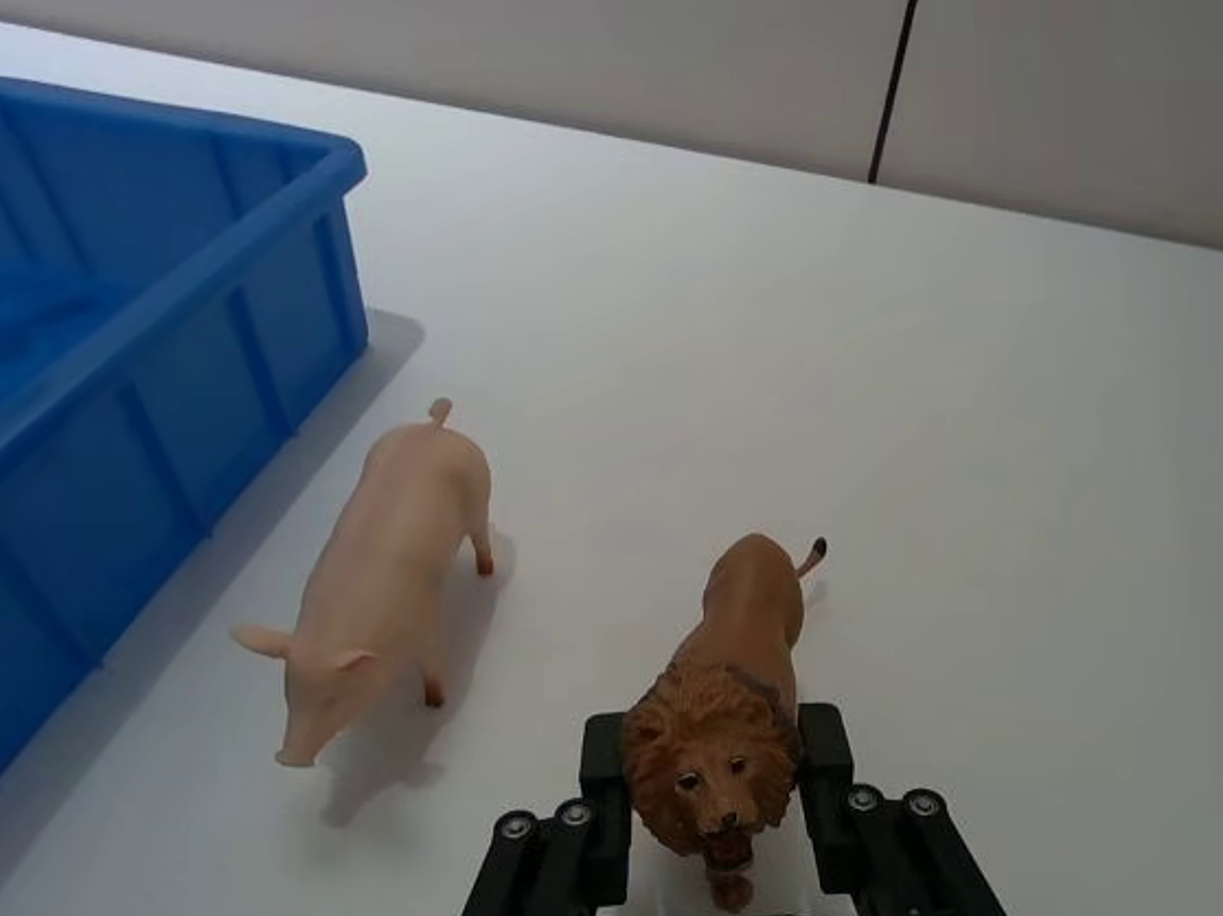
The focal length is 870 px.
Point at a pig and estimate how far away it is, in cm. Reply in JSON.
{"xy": [373, 594], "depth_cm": 18.3}
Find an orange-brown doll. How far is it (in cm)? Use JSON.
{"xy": [709, 737], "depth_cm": 15.1}
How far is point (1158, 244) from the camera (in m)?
0.433
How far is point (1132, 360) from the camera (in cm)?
35.7
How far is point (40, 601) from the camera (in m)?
0.192
